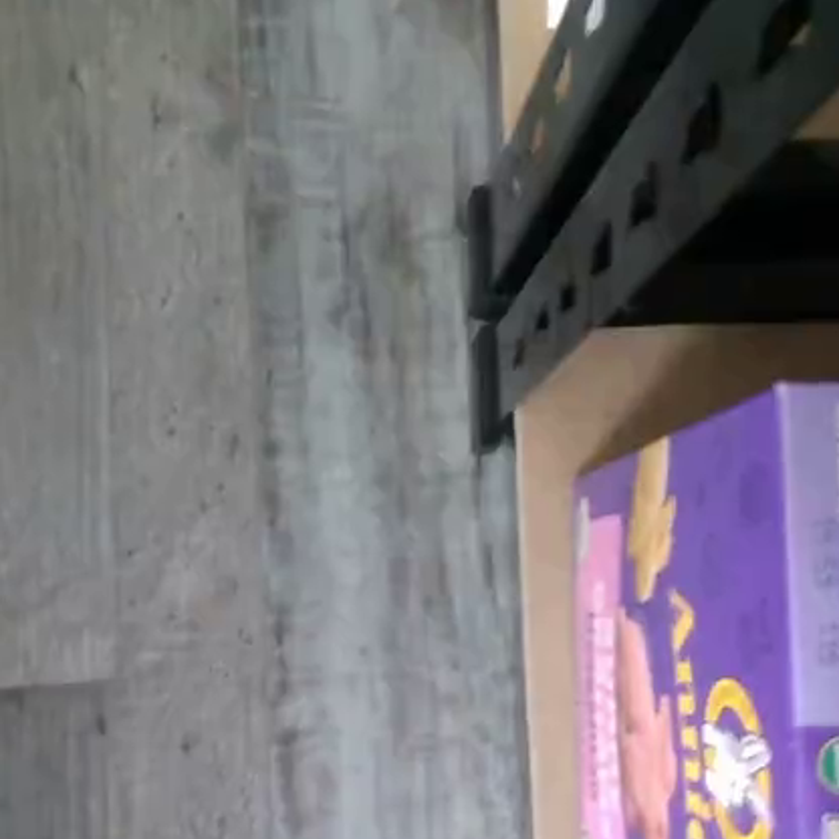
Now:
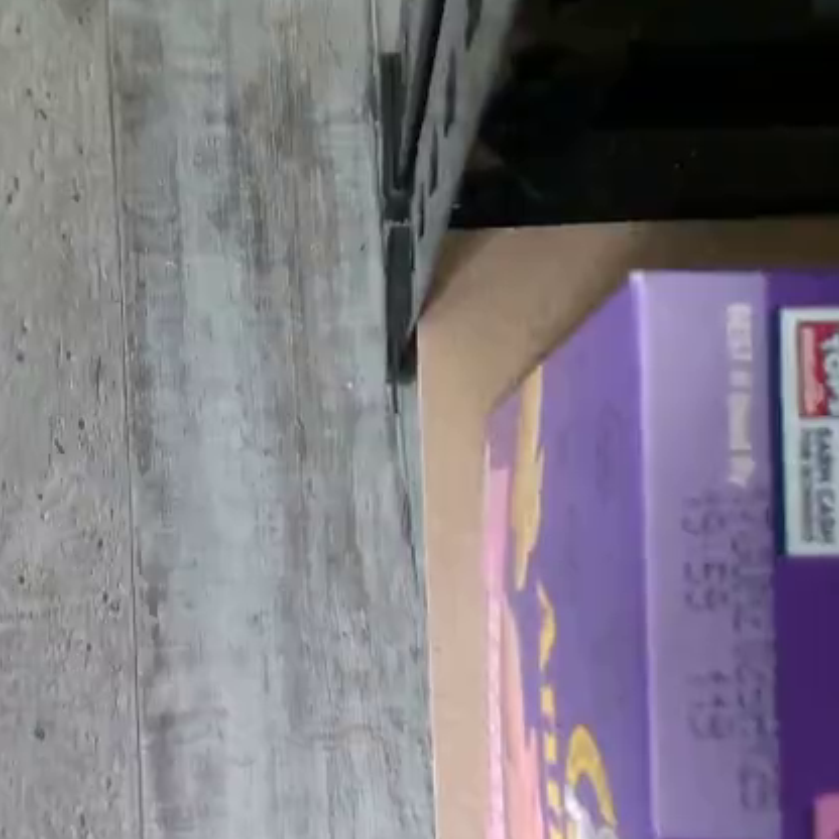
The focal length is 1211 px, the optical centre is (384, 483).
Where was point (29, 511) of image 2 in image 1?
[177, 559]
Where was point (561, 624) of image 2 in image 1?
[701, 614]
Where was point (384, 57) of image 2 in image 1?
[473, 189]
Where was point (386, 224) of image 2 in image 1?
[474, 323]
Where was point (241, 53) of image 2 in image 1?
[351, 185]
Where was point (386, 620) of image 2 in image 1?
[472, 650]
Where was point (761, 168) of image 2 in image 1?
[794, 290]
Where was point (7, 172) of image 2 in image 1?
[161, 280]
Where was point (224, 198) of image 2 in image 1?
[339, 302]
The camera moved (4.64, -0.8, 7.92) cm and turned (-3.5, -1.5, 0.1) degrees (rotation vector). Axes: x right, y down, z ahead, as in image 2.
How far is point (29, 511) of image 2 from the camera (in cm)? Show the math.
Match in image 1: (177, 559)
Lens distortion: small
With the camera's turn undone = (177, 559) rotated by (3.5, 1.5, -0.1) degrees = (210, 485)
Disparity in x = 210 - 29 = 181 px
Pixels from centre = 210 - 384 = -174 px
Depth = (focal length * move right - pixels from centre * move ahead) / disparity = (1211 * 4.64 - (-174) * 7.92) / 181 = (5619.04 - (-1378.08)) / 181 = 6997.12 / 181 = 38.7 cm
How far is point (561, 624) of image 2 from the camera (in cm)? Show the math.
Match in image 1: (701, 614)
Lens distortion: small
With the camera's turn undone = (701, 614) rotated by (3.5, 1.5, -0.1) degrees = (734, 540)
Disparity in x = 734 - 561 = 173 px
Pixels from centre = 734 - 384 = 350 px
Depth = (focal length * move right - pixels from centre * move ahead) / disparity = (1211 * 4.64 - 350 * 7.92) / 173 = (5619.04 - 2772) / 173 = 2847.04 / 173 = 16.5 cm
